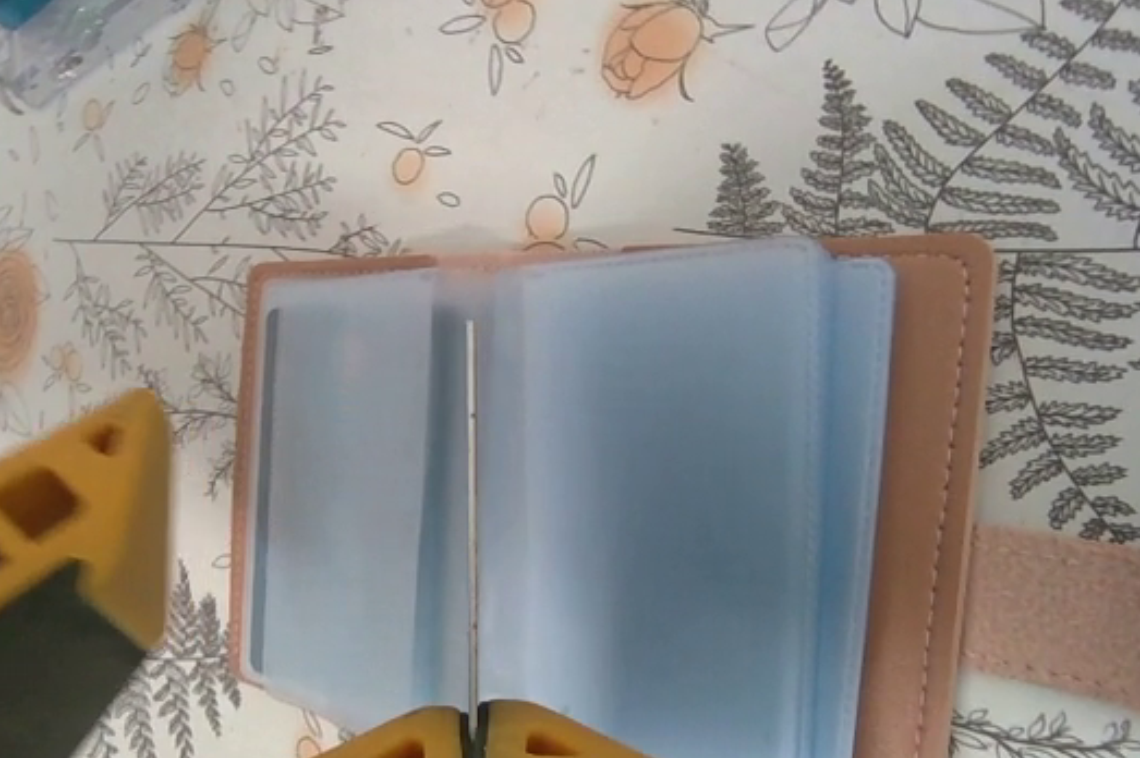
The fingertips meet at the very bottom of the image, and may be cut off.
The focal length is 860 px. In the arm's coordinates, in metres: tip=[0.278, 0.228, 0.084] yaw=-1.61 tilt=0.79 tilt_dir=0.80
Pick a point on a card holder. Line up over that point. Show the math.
Card holder: at (665, 549)
Where the gripper would land: (693, 656)
Offset right in the picture ≈ -0.005 m
Offset up in the picture ≈ 0.017 m
Picture right, in the arm's axes = (cos(yaw), sin(yaw)) = (cos(-1.61), sin(-1.61)) = (-0.039, -0.999)
Picture up, in the arm's axes = (-sin(yaw), cos(yaw)) = (0.999, -0.039)
Move = offset right × picture right + offset up × picture up = -0.005 × (-0.039, -0.999) + 0.017 × (0.999, -0.039) = (0.017, 0.004) m
New position = tip + move = (0.278, 0.228) + (0.017, 0.004) = (0.295, 0.232) m
Length of the move = √(0.017² + 0.004²) = 0.017 m
Lined up to begin with (within 0.02 m)? 0.017 < 0.02, so yes
